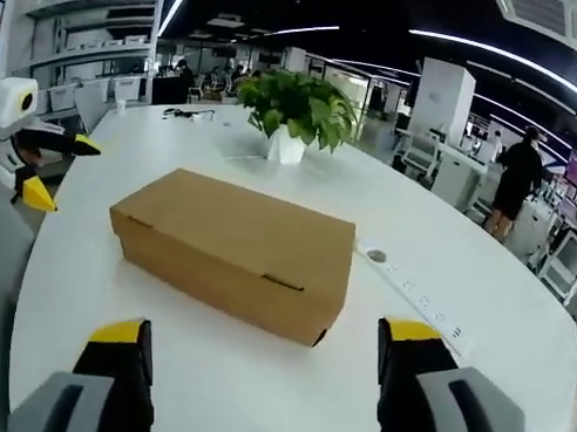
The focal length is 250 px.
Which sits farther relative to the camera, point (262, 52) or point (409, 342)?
point (262, 52)

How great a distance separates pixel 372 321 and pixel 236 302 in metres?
0.190

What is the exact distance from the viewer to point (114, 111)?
119.8 centimetres

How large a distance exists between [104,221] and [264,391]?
38.5cm

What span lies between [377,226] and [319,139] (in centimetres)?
31.5

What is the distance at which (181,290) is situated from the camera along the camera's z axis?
0.287 meters

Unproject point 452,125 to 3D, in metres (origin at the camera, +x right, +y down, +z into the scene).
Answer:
(3.531, -1.881, 4.162)

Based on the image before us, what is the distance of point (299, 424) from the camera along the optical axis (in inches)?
6.94

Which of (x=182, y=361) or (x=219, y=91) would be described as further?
(x=219, y=91)

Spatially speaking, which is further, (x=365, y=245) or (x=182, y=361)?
(x=365, y=245)

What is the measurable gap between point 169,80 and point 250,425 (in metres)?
3.054

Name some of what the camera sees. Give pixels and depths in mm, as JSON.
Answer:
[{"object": "potted green plant", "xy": [297, 114], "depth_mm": 629}, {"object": "brown cardboard shoe box", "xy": [235, 248], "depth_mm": 246}, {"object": "white round table", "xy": [276, 406], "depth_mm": 190}]

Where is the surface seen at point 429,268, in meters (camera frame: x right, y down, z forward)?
(0.291, 0.107, 0.439)

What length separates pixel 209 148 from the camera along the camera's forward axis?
777mm

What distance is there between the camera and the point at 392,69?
5094 mm

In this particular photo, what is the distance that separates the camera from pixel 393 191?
0.764 metres

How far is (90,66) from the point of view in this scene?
3.463m

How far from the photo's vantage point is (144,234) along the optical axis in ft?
0.825
